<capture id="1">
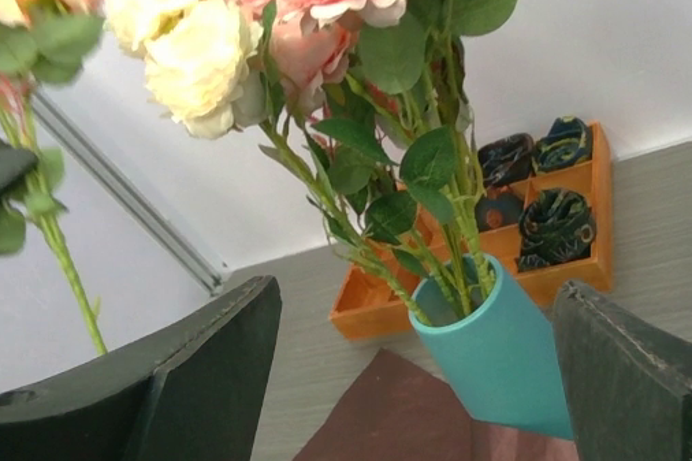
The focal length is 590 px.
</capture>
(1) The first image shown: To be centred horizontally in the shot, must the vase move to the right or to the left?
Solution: left
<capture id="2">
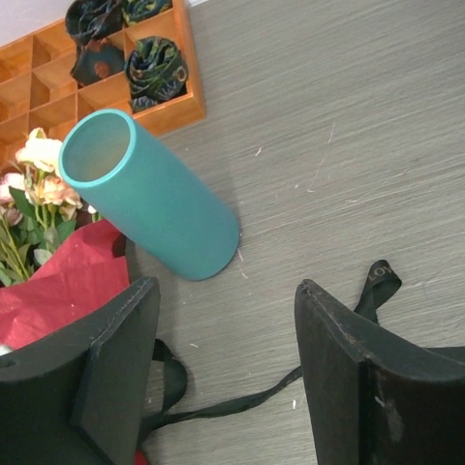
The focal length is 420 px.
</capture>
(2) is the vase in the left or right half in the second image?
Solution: left
